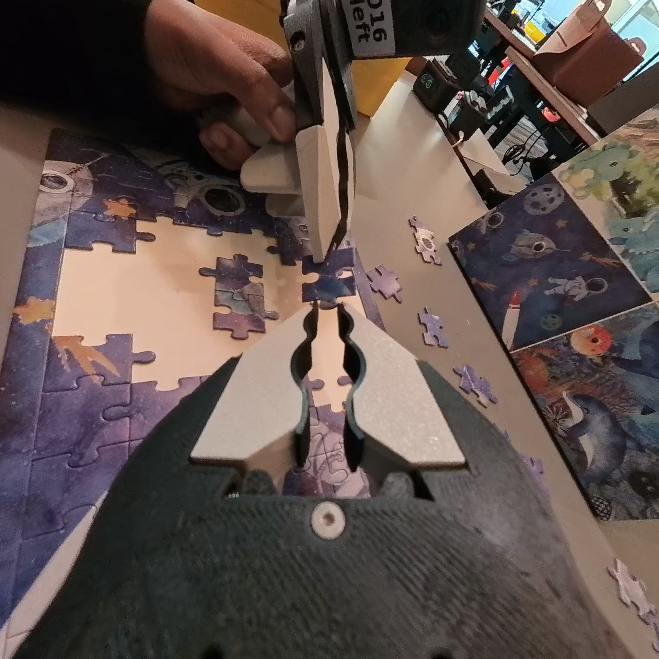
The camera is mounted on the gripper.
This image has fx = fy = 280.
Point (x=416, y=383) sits 8.5 cm from the camera.
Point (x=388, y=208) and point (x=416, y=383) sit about 28.1 cm from each other.
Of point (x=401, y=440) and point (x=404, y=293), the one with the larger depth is point (x=404, y=293).
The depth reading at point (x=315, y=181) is 14.2 cm.
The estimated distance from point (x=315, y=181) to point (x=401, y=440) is 13.0 cm.
